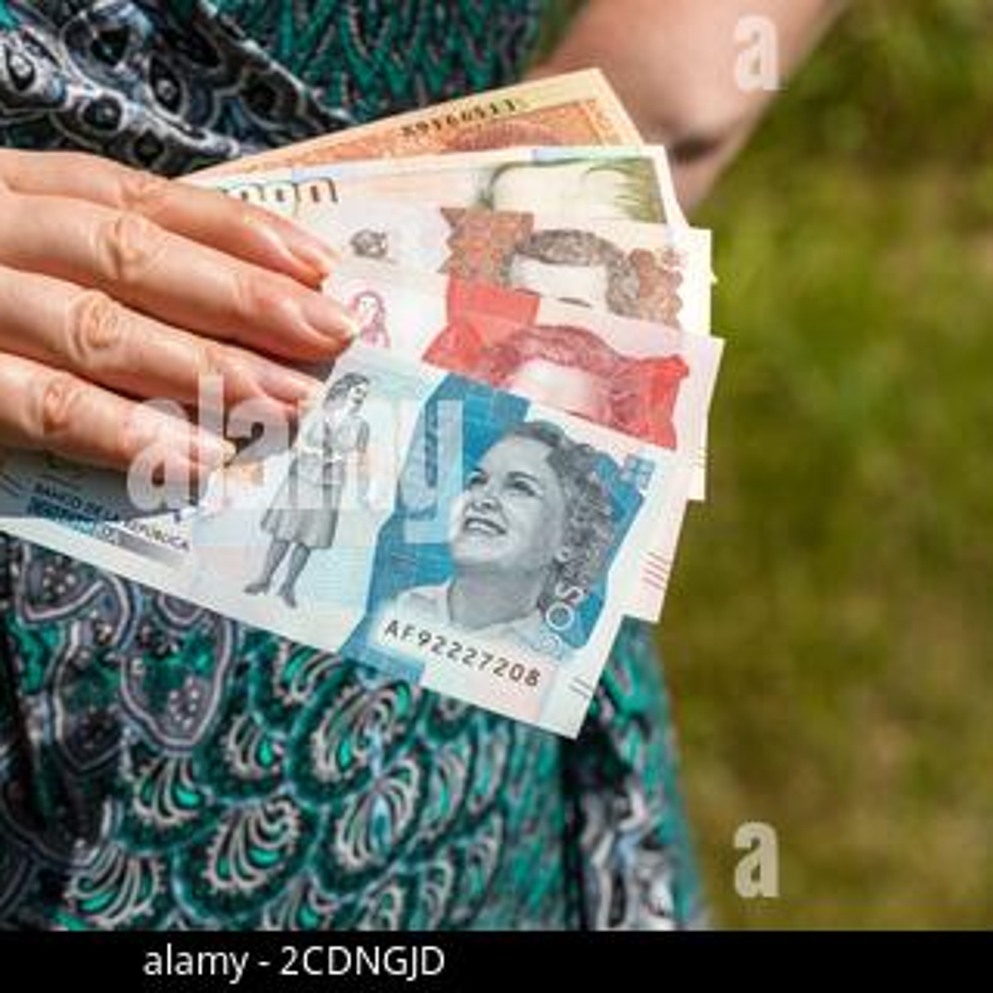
### In the actual world, the spot at x=780, y=48 is how far from the orange banknote @ x=473, y=125? Use a full sentence.
The real-world distance between the spot at x=780, y=48 and the orange banknote @ x=473, y=125 is approximately 4.5 inches.

### Can you estimate how far the spot at x=352, y=718 is from the colombian peso banknote @ x=395, y=535? Use a full sentence.
The distance separating the colombian peso banknote @ x=395, y=535 and the spot at x=352, y=718 is roughly 4.1 inches.

### What distance is the colombian peso banknote @ x=395, y=535 from the camera at? Use a full sentence.
In this image, the depth of the colombian peso banknote @ x=395, y=535 is roughly 28.0 inches.

